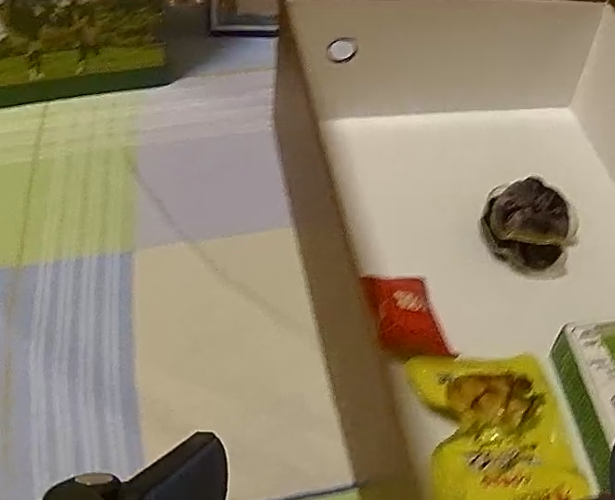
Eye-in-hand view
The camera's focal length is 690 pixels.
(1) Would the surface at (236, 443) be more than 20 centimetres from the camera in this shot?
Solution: yes
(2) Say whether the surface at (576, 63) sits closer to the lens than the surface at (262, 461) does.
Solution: no
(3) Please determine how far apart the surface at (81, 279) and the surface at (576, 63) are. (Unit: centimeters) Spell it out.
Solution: thirty-nine centimetres
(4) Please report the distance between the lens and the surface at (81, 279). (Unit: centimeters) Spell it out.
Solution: forty-one centimetres
